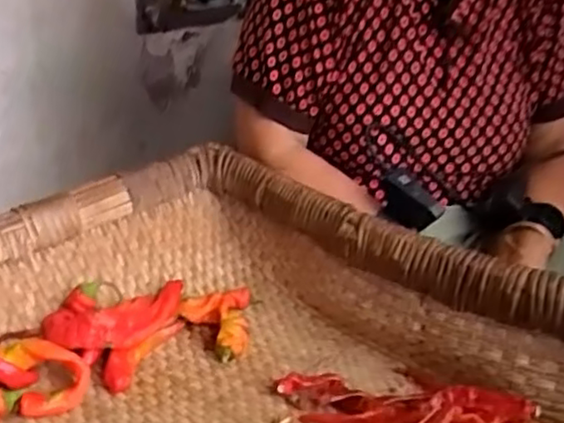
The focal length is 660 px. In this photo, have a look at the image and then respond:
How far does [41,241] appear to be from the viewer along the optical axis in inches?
21.69

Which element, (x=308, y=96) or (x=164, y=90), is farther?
(x=164, y=90)

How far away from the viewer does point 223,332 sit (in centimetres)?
55.7

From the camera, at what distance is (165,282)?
0.610 m

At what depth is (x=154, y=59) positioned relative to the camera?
1474 millimetres

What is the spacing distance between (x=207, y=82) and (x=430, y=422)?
52.97 inches

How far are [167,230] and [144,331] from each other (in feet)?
0.450

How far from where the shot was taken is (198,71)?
1648mm

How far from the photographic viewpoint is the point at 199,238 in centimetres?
65.6

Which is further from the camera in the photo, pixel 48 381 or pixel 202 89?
pixel 202 89

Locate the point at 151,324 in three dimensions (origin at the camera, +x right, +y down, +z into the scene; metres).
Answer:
(-0.108, 0.093, 0.536)

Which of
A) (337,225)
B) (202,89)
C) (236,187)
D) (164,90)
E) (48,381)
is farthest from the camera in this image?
(202,89)

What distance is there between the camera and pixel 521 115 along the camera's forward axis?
816mm

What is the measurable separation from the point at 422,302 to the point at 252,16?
0.397m

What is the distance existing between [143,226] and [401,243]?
0.778ft

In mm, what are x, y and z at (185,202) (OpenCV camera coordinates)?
(-97, -9, 654)

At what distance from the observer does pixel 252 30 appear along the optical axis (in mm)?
774

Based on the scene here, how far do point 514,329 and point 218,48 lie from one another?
1264 mm

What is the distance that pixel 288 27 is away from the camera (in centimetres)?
75.3

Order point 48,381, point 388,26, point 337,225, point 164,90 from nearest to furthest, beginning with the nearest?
point 48,381 → point 337,225 → point 388,26 → point 164,90

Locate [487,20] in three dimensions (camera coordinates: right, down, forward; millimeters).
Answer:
(216, -205, 786)

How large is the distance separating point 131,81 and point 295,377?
105.2 centimetres

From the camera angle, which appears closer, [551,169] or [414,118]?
[414,118]
